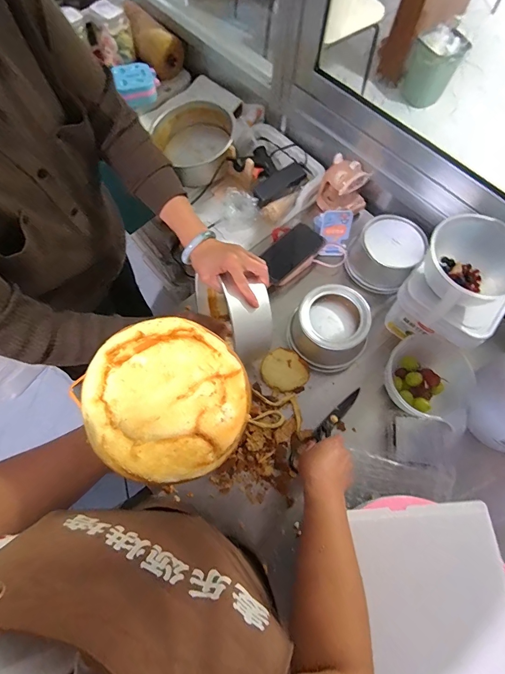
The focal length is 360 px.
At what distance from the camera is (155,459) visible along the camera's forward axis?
393 millimetres

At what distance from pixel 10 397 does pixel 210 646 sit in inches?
55.87

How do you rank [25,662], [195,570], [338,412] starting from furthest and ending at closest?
[338,412]
[195,570]
[25,662]

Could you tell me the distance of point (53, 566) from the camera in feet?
0.926

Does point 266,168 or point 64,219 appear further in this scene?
point 266,168

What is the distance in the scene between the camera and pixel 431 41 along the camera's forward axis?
6.123ft

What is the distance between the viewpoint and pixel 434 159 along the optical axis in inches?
31.24

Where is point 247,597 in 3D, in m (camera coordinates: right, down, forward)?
(-0.005, 0.229, 0.311)

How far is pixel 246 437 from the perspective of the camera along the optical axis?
65.9 cm

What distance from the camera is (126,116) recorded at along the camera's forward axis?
538 millimetres

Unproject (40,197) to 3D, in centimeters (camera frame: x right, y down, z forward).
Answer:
(-28.3, -18.4, 48.7)

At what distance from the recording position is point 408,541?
19.93 inches

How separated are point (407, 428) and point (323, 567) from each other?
1.154ft

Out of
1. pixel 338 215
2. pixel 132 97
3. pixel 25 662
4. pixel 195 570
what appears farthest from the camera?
pixel 132 97

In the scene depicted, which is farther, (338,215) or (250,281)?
(338,215)

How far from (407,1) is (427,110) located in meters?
0.509

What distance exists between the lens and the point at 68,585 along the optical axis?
0.272m

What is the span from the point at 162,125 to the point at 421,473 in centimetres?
96.6

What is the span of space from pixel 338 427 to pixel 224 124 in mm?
793

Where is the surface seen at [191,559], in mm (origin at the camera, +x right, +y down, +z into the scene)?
(-58, 212, 337)

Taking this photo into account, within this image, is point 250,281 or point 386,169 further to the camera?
point 386,169

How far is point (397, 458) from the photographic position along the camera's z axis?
650 mm

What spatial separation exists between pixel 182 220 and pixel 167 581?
19.86 inches
